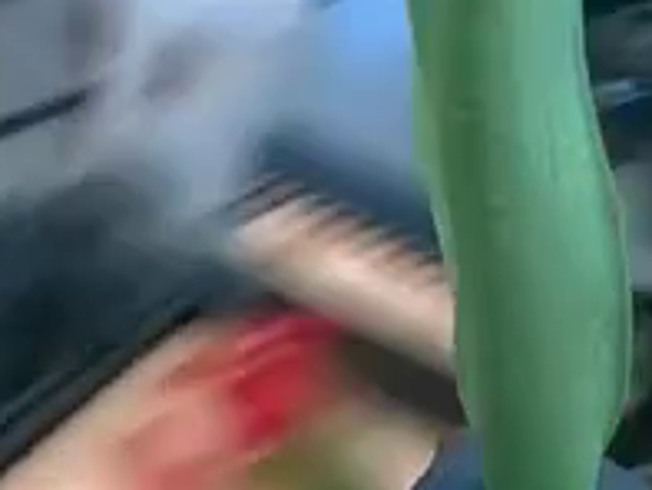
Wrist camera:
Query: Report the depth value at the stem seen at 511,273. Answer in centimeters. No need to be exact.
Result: Approximately 8 centimeters.
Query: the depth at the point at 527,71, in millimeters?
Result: The depth is 77 millimeters.
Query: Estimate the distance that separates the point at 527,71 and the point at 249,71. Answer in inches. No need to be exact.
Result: 101 inches or so.
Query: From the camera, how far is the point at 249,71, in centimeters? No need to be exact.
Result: I'd say 260 centimeters.
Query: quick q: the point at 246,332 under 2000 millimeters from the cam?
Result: yes
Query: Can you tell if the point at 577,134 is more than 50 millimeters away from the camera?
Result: yes
